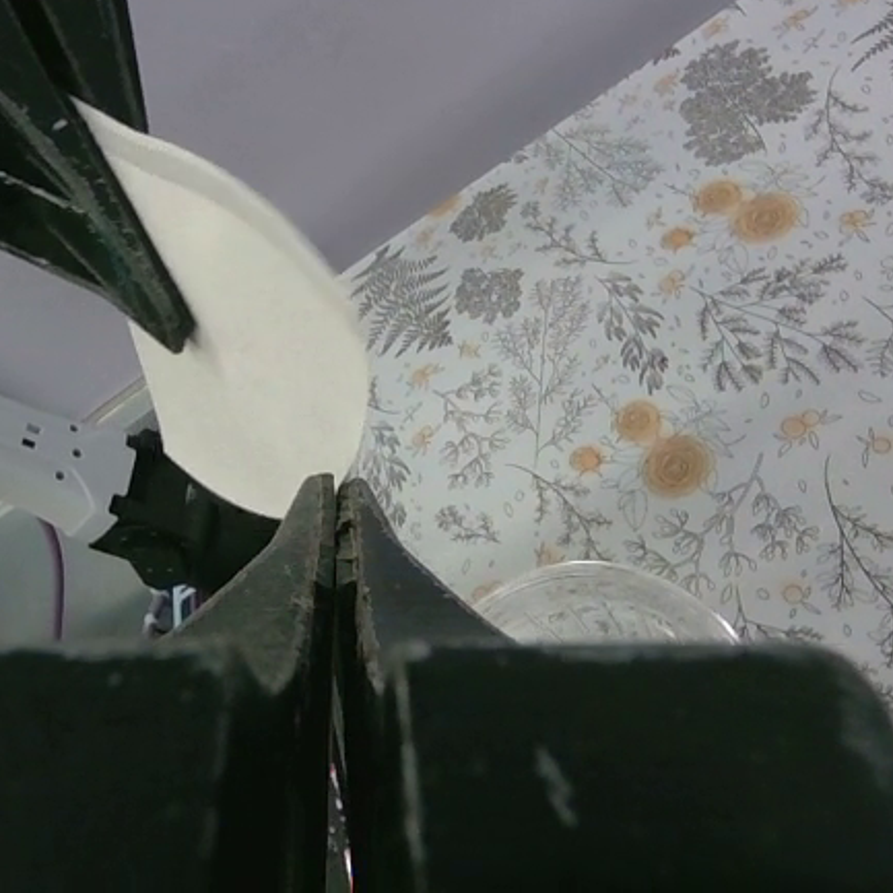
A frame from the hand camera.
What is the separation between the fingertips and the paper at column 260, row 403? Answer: Looks like 42 millimeters.
